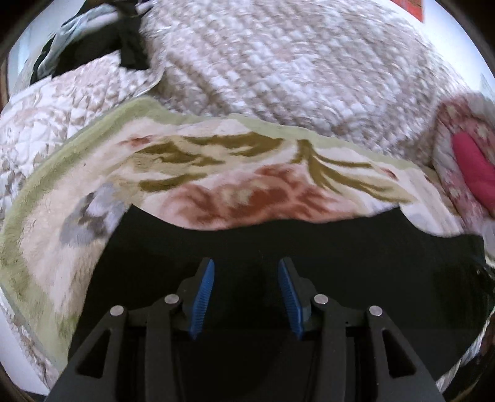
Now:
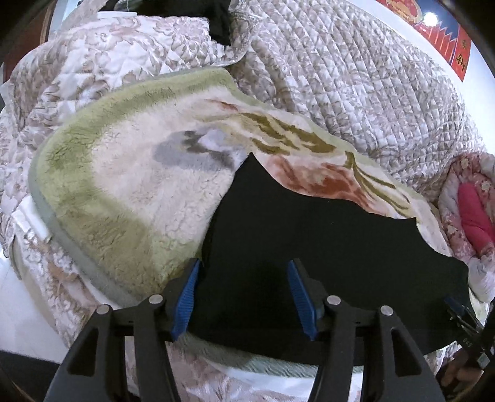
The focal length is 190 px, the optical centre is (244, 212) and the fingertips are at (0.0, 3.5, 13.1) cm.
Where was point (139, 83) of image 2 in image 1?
[46, 162]
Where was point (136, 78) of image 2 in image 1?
[44, 156]
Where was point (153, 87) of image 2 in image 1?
[56, 160]
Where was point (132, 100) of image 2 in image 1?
[40, 183]
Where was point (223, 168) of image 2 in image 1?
[94, 239]
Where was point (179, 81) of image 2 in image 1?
[84, 139]
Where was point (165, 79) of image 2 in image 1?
[69, 145]
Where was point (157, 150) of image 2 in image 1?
[62, 227]
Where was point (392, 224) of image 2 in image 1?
[365, 224]
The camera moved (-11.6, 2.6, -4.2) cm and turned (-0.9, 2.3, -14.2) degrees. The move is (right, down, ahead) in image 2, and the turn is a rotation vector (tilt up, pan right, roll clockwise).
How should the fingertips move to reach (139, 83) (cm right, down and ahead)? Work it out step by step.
Match in image 1: (46, 162)
Lens distortion: too large to triangulate
Depth by eye ≈ 16.7 cm
Right of the camera ≈ -12.9 cm
Down from the camera ≈ -15.8 cm
Offset = (right, down, depth) − fingertips = (-12.9, -15.8, 16.7) − (0.0, 3.5, 13.1) = (-12.9, -19.3, 3.6) cm
Would the fingertips close on that exact spot? no
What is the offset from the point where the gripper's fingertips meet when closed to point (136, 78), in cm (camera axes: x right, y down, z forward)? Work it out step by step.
Match in image 1: (44, 156)
Lens distortion: too large to triangulate
Depth by eye ≈ 16.8 cm
Right of the camera ≈ -13.8 cm
Down from the camera ≈ -17.2 cm
Offset = (right, down, depth) − fingertips = (-13.8, -17.2, 16.8) − (0.0, 3.5, 13.1) = (-13.8, -20.7, 3.7) cm
Would the fingertips close on that exact spot? no
